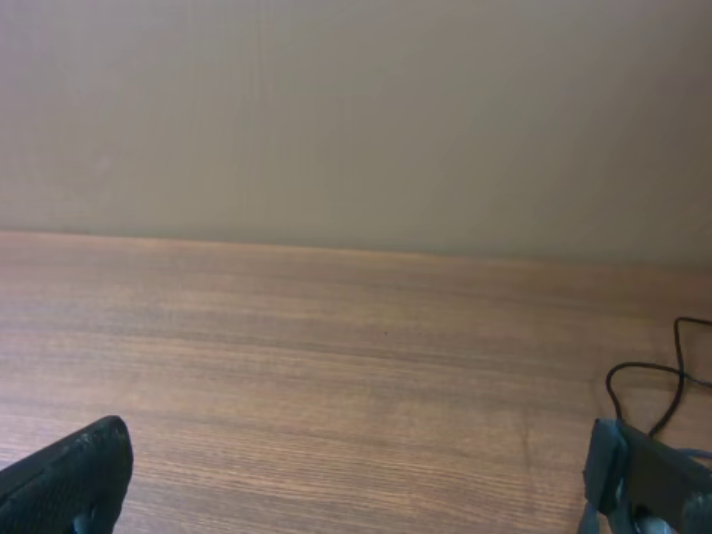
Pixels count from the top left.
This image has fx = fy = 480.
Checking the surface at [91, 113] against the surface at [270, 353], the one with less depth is the surface at [270, 353].
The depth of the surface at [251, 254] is 63.3 cm.
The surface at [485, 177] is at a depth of 59.4 cm.
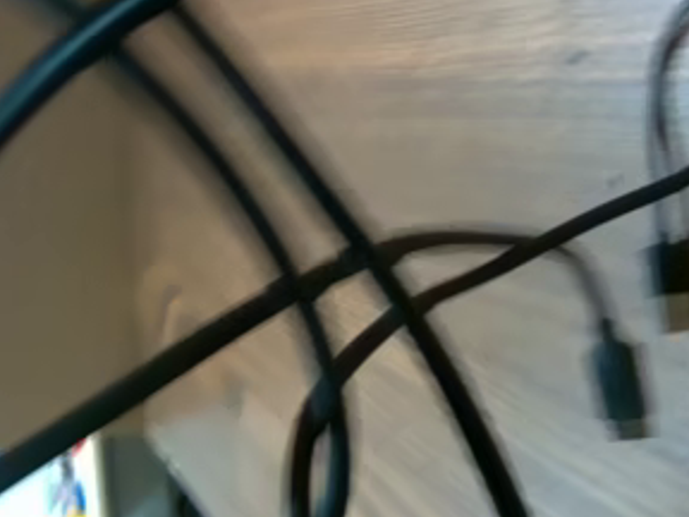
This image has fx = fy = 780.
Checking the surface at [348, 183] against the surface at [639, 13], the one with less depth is the surface at [639, 13].
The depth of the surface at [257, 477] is 60.8 cm.
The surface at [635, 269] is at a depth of 25.8 cm.
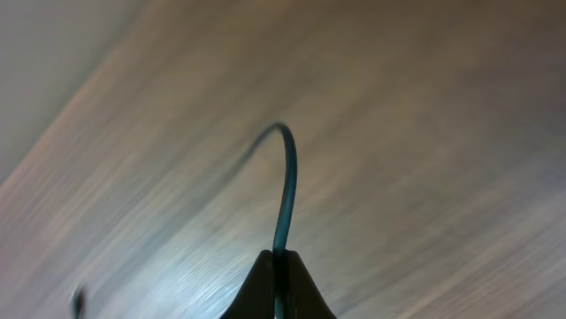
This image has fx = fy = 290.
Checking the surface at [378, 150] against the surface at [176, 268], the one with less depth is the surface at [378, 150].
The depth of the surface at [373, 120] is 27.4 cm.
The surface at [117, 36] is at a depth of 43.3 cm.
